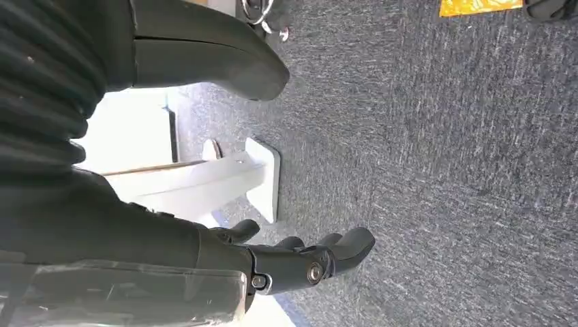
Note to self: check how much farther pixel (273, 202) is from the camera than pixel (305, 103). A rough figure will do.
204 millimetres
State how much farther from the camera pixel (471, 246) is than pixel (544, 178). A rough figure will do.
96 millimetres
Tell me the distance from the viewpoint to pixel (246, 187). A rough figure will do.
1018 millimetres
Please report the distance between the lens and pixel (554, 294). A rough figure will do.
409 millimetres
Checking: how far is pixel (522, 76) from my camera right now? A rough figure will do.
405 millimetres
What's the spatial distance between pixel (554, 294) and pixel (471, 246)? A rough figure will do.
115 millimetres
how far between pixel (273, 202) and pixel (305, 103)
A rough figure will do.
386 millimetres
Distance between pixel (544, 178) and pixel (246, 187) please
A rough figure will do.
795 millimetres
